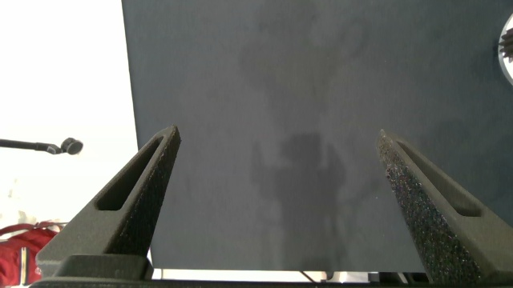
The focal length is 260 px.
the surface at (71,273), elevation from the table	323 millimeters.
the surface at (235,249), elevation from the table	0 millimeters.
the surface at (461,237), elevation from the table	301 millimeters.
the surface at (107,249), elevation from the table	315 millimeters.
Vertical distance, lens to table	373 millimeters.
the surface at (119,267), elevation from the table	319 millimeters.
